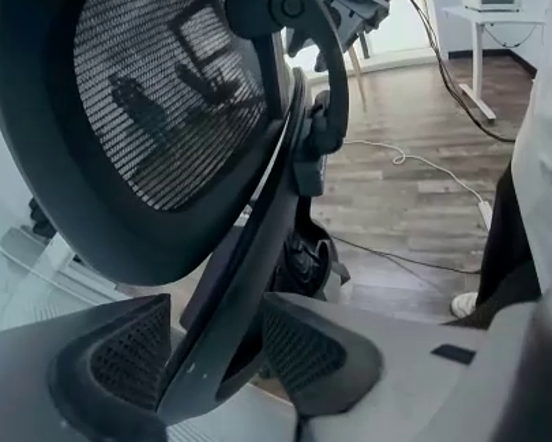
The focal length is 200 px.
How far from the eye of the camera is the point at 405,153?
1.399 m

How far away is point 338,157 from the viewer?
1621 millimetres

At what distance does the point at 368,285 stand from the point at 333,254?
0.813 metres

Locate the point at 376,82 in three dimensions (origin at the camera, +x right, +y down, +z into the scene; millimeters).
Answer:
(1207, -1467, 1988)

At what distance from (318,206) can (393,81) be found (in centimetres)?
177.4

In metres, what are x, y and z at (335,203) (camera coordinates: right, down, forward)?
(0.400, -0.108, 1.399)

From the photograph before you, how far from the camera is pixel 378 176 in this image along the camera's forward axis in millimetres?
1394

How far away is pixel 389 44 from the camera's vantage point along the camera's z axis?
2.011 meters

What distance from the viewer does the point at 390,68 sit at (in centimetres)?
204.3

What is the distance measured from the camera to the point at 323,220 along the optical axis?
1363 millimetres

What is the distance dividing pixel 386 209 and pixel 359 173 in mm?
345

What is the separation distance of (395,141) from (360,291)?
1.149 metres

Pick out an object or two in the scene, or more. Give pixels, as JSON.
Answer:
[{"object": "mesh backrest", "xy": [151, 79]}]

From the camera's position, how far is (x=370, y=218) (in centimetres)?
125.6

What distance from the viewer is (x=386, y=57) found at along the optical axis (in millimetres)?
2038
